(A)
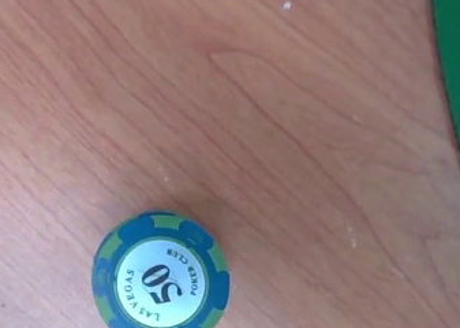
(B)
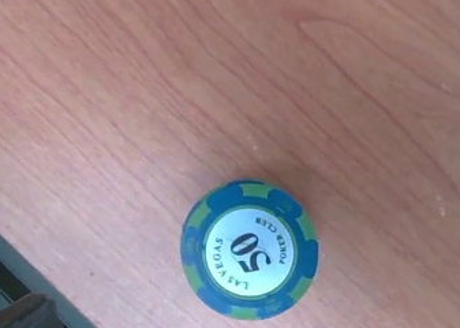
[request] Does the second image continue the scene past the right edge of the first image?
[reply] no
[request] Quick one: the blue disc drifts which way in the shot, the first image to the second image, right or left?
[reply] right
